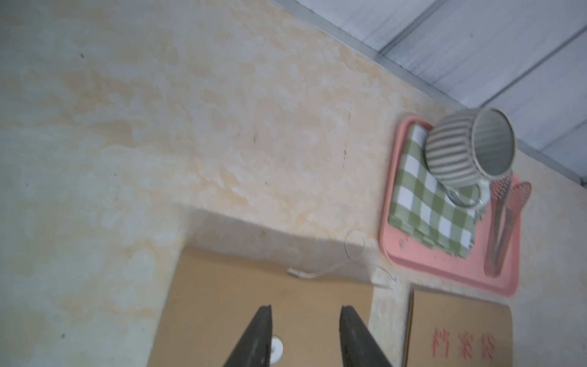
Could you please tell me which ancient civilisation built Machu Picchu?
Machu Picchu was built by the Inca civilisation.

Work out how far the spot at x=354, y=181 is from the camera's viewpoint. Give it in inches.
Approx. 11.4 inches

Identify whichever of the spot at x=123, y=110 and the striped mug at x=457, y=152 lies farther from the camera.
The striped mug at x=457, y=152

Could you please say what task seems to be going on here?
The gripper seems to be handling or reaching for a brown, box-like object on the table.

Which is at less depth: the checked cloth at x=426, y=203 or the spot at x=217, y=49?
The spot at x=217, y=49

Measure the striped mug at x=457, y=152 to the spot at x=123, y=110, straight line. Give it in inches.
Approx. 16.0 inches

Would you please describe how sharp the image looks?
Rather soft and blurry.

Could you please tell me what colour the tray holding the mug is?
The tray is pink.

